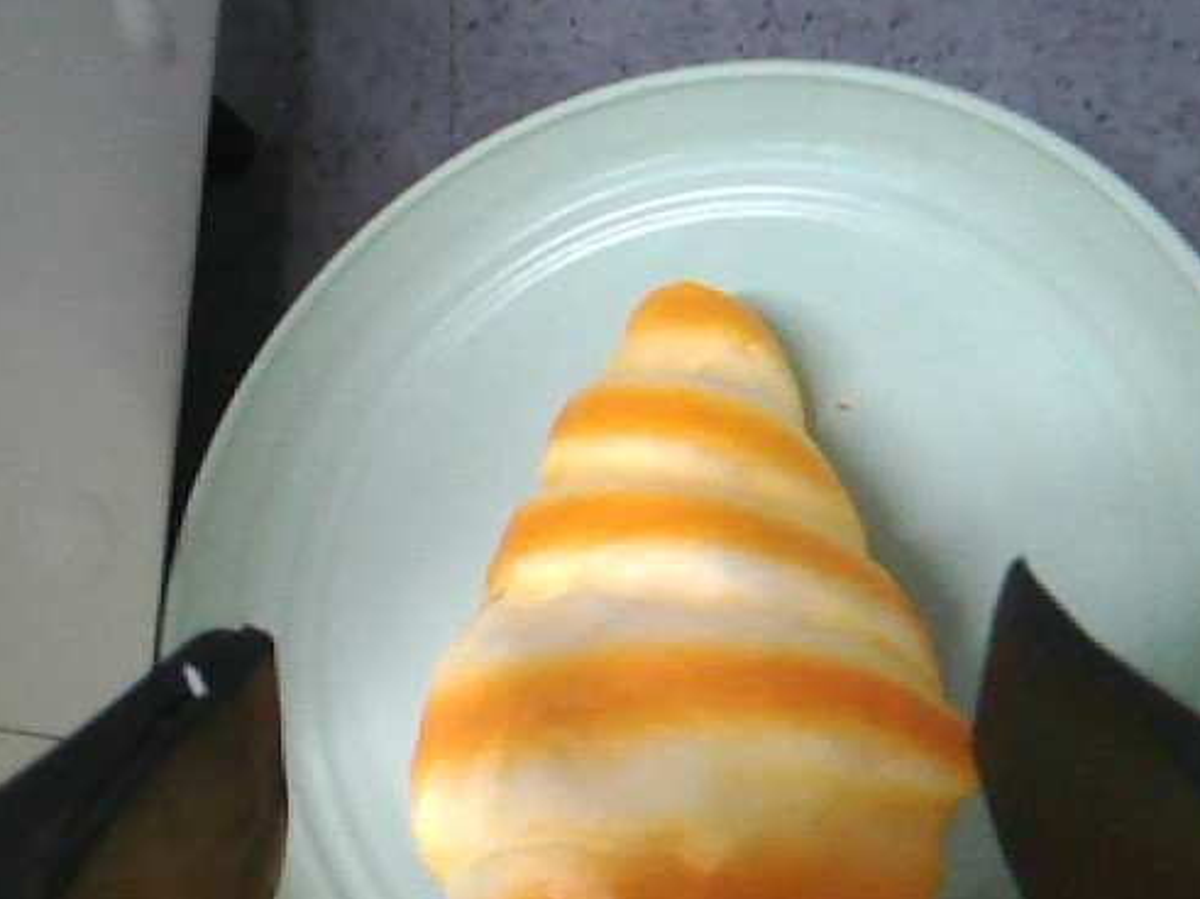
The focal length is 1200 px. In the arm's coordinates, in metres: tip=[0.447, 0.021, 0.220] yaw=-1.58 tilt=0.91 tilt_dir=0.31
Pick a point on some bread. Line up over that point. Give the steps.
Bread: pixel (692, 677)
Spot straight below the gripper: (747, 775)
Error right in the image ~ -0.006 m
Error up in the image ~ 0.012 m
Image right, in the arm's axes = (cos(yaw), sin(yaw)) = (cos(-1.58), sin(-1.58)) = (-0.009, -1.000)
Image up, in the arm's axes = (-sin(yaw), cos(yaw)) = (1.000, -0.009)
Move = error right * image right + error up * image up = -0.006 * (-0.009, -1.000) + 0.012 * (1.000, -0.009) = (0.012, 0.006) m
Goal = tip + move = (0.447, 0.021) + (0.012, 0.006) = (0.459, 0.027) m
Length of the move = sqrt(0.012**2 + 0.006**2) = 0.013 m
Lined up before moving (within 0.02 m)? 0.013 < 0.02, so yes
